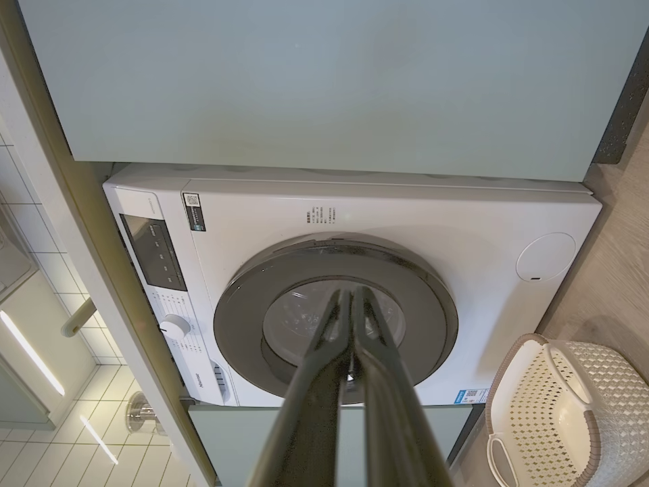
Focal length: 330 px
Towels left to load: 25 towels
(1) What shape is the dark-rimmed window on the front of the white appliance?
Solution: Round
(2) Less than 300 mm between the lens and pixel 80,197? Format: JSON
Solution: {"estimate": false}
(3) At what distance from the camera does the door seen at 243,325 appear, in mm? Format: JSON
Solution: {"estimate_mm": 678}
(4) What's the spatial distance between the door seen at 243,325 and pixel 244,256, in mm? Format: JSON
Solution: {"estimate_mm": 174}
(5) How far apart are pixel 615,413 and pixel 599,384 in real space, point to point, in mm? Format: JSON
Solution: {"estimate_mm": 39}
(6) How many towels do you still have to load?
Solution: 25 towels
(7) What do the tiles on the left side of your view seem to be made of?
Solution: They seem to be made of glazed ceramic.
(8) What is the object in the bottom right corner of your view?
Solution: A laundry basket
